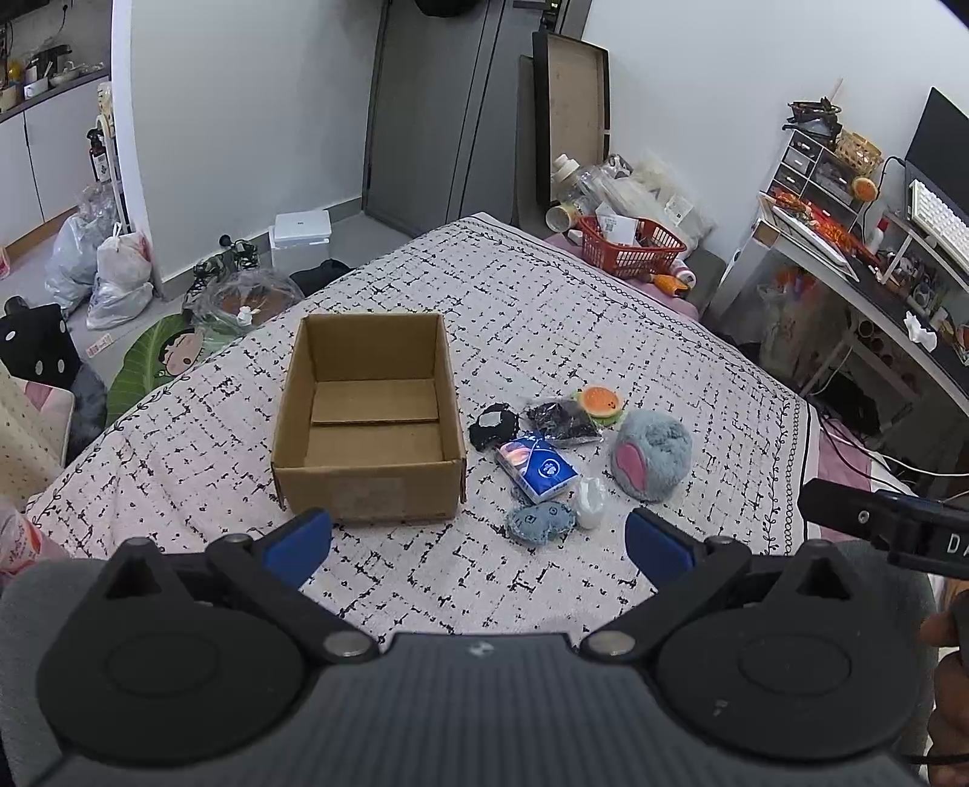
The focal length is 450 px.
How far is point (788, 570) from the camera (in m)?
0.07
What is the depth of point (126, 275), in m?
0.98
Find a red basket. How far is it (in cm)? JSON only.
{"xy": [630, 261], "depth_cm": 76.3}
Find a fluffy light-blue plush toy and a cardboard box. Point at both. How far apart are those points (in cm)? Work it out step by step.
Fluffy light-blue plush toy: at (651, 452), depth ≈ 41.1 cm
Cardboard box: at (368, 444), depth ≈ 44.6 cm
Gap across the image ≈ 27.7 cm
Depth gap = 44.6 − 41.1 = 3.5 cm
Distance = √(gap across the image² + depth gap²) = √(27.7² + 3.5²) = 27.9 cm
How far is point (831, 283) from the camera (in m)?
0.54
